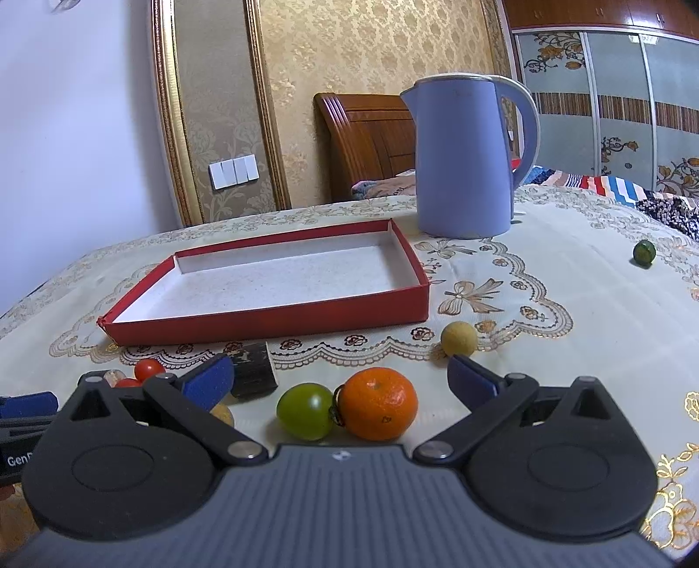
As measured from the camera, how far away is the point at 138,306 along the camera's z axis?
1.115ft

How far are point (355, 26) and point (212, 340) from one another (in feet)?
5.394

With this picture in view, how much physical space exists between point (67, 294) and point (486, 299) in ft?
2.269

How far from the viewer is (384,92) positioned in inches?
58.25

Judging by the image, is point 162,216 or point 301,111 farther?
point 301,111

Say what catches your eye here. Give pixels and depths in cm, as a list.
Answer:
- blue electric kettle (462, 157): 40.0 cm

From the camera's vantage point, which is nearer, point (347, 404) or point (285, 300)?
point (347, 404)

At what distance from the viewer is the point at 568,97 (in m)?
2.362

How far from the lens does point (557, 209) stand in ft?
1.663

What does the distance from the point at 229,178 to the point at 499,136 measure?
909 millimetres

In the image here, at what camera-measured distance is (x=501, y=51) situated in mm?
2129

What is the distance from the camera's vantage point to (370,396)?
165 mm

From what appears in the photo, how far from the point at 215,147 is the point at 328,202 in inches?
22.42

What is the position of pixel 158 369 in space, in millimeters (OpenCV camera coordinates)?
(-147, 74, 225)

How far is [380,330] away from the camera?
0.876 ft

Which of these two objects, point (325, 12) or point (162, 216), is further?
point (325, 12)

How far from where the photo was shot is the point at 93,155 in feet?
2.581

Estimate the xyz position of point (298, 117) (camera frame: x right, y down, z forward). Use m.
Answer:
(-0.174, -0.657, 1.215)
